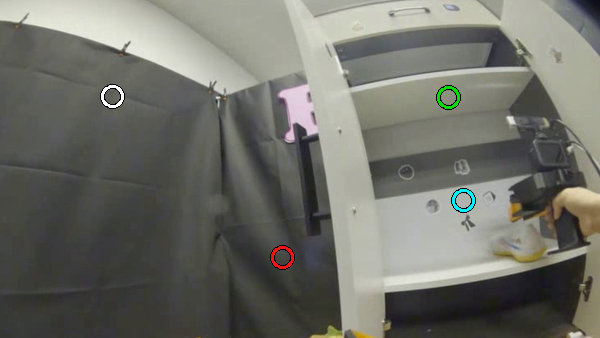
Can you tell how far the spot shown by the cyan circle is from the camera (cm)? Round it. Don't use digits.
sixty-four centimetres
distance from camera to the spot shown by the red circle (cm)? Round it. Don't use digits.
eighty-eight centimetres
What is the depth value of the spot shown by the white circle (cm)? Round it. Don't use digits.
ninety-one centimetres
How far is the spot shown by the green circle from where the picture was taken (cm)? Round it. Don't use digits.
sixty centimetres
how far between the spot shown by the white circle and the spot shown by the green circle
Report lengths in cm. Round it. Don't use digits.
one hundred twenty-five centimetres
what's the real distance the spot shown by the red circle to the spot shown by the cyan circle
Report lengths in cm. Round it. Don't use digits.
sixty-three centimetres
